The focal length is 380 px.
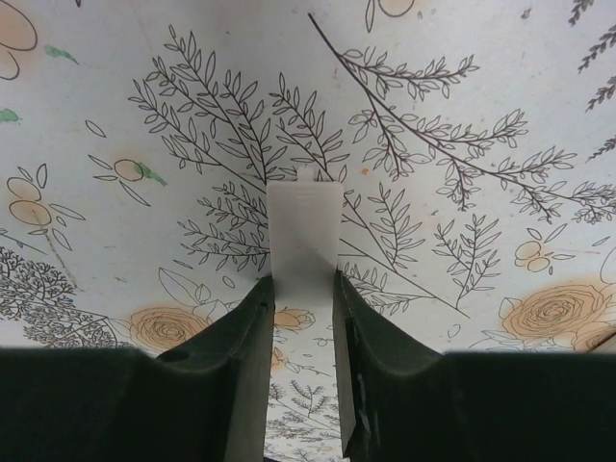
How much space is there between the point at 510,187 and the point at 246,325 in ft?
0.302

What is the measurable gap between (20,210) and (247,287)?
0.270ft

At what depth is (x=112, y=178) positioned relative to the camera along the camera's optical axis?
0.382ft

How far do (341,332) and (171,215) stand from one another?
6.8cm

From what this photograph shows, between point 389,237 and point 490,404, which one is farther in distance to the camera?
point 389,237

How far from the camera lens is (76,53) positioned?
9.2 cm

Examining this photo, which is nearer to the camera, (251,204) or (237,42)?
(237,42)

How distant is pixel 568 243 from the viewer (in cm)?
13.7

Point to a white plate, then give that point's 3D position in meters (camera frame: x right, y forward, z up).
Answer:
[305,232], at (-0.001, 0.130, 0.001)

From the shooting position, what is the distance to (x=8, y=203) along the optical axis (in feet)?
0.403

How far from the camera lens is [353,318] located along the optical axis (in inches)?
3.86

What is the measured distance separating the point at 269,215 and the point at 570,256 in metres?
0.114

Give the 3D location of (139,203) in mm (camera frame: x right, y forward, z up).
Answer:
(-55, 123, 10)

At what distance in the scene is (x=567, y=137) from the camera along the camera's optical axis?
10.8 centimetres

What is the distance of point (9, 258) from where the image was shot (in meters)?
0.141

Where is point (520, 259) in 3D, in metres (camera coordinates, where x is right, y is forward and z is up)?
(0.080, 0.142, -0.009)

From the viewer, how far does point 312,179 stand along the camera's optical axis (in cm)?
11.7

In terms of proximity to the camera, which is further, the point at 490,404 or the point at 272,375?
the point at 272,375
